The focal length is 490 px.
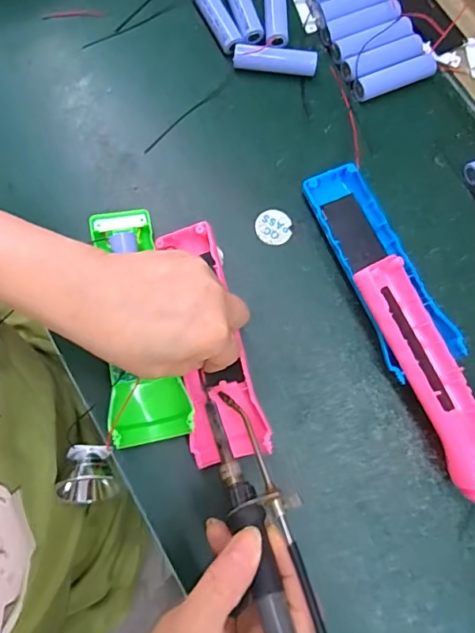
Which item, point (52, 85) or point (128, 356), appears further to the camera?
point (52, 85)

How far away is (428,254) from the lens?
369 millimetres

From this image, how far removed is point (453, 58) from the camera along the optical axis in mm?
385

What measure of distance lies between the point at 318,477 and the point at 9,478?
0.630 feet

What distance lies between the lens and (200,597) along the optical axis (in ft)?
0.819

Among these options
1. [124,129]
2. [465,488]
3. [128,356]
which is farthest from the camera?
[124,129]

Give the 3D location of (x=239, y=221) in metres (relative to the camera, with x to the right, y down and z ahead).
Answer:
(0.001, -0.075, 0.363)

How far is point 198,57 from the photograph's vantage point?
38.0 cm

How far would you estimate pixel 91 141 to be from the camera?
362mm

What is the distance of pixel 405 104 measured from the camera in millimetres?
382

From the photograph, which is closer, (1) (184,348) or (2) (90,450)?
(1) (184,348)

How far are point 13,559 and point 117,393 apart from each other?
4.10 inches

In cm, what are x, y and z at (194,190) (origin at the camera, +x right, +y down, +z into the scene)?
(-3.3, -9.8, 36.1)

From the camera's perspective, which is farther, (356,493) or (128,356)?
(356,493)

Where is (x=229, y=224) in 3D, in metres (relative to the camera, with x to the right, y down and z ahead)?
(-0.007, -0.073, 0.362)

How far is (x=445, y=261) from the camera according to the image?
14.54 inches

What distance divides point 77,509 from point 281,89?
1.138 feet

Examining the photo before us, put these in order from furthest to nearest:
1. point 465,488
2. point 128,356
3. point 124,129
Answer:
point 124,129 → point 465,488 → point 128,356

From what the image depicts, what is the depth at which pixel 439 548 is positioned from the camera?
13.55 inches

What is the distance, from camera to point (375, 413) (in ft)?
1.159

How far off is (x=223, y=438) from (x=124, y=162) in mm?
213

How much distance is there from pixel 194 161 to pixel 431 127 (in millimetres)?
190

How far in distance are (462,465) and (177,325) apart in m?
0.201
